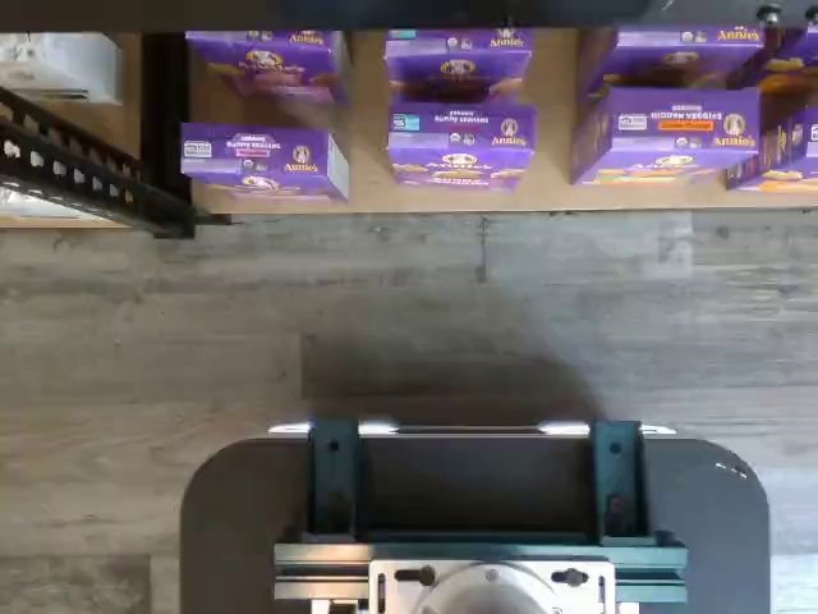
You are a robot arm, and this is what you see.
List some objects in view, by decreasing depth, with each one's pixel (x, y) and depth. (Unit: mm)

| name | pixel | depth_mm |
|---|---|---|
| purple box | [787, 63] | 850 |
| white package | [13, 204] | 842 |
| white package | [84, 67] | 836 |
| purple box | [306, 64] | 790 |
| purple box | [632, 56] | 767 |
| purple box | [786, 160] | 762 |
| purple box | [454, 65] | 760 |
| purple box | [247, 160] | 727 |
| purple box | [470, 146] | 726 |
| purple box | [657, 136] | 717 |
| black metal shelf frame | [44, 155] | 634 |

